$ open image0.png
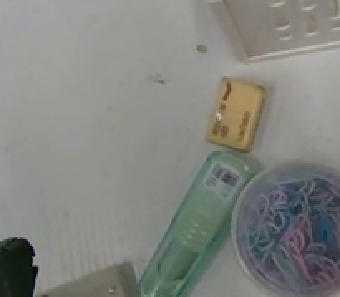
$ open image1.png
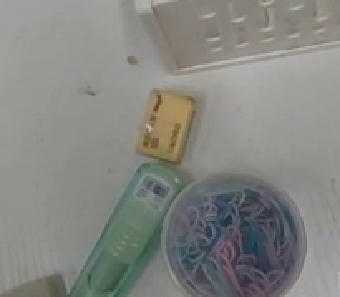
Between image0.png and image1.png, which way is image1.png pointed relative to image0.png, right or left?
right

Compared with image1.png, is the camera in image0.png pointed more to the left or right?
left

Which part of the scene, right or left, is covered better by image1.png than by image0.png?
right

